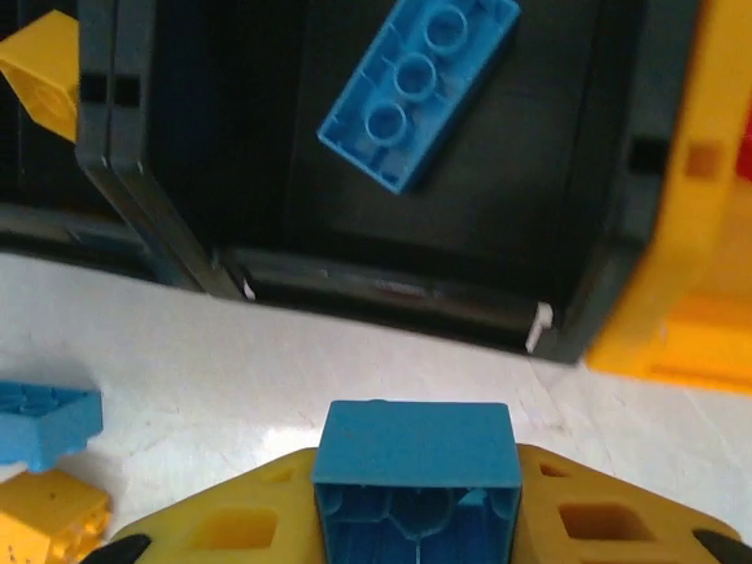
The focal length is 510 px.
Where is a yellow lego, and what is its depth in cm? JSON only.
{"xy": [38, 53], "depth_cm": 17.3}
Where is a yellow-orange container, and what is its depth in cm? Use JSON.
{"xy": [726, 246], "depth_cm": 16.3}
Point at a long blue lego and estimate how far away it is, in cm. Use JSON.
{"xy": [418, 79], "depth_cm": 15.5}
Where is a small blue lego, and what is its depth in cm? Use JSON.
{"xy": [415, 457], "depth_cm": 7.2}
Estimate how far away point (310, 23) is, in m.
0.180
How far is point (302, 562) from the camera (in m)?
0.058
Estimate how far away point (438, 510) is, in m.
0.073
